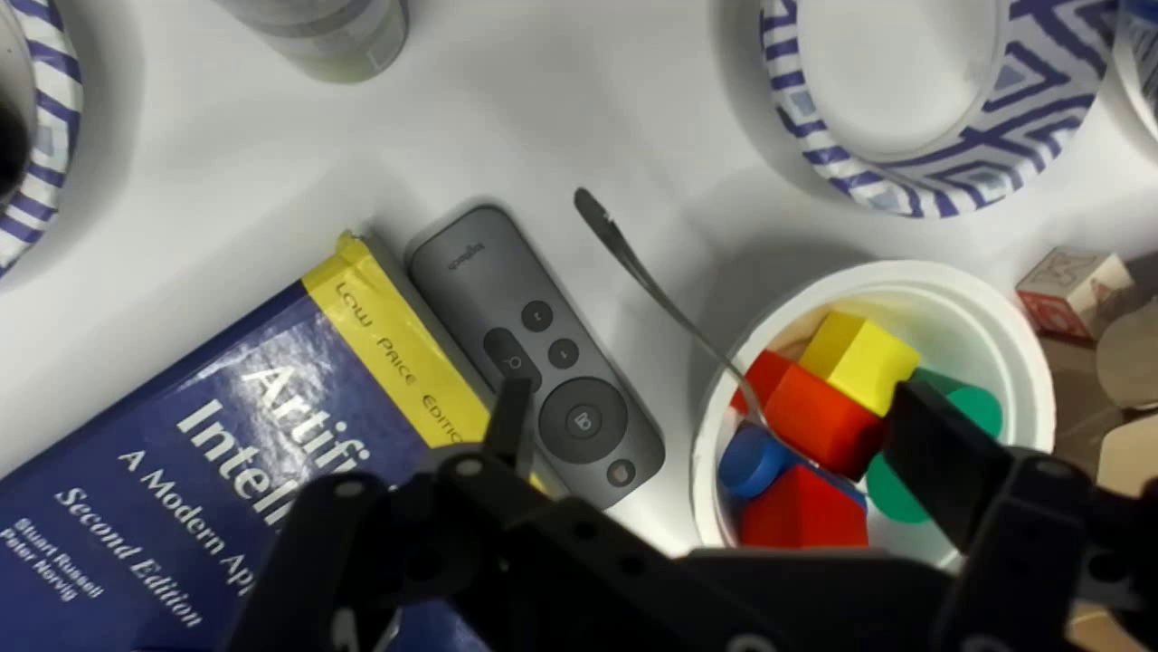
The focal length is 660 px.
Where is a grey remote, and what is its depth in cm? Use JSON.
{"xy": [470, 272], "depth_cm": 26.7}
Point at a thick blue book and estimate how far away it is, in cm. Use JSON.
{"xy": [252, 454], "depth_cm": 22.7}
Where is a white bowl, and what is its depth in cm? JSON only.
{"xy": [1031, 379], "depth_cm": 26.1}
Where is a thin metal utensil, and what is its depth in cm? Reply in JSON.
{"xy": [665, 302], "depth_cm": 29.0}
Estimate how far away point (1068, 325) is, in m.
0.30
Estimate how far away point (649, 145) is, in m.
0.28
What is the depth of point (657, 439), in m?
0.30
